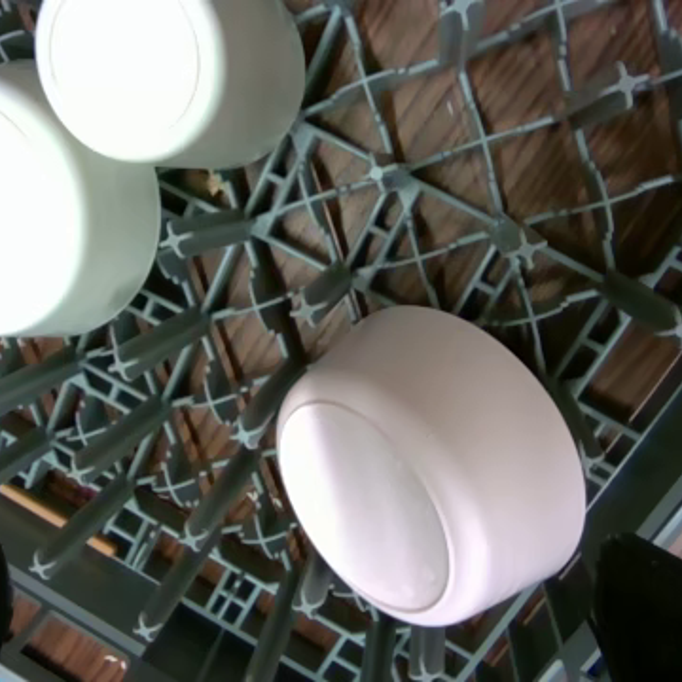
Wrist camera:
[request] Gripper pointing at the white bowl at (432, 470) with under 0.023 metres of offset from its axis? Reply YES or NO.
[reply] NO
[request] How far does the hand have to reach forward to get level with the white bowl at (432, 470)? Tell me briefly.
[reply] Something like 0.079 metres.
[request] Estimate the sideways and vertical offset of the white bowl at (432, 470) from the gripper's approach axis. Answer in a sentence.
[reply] Move 0.039 metres right and 0.041 metres down.
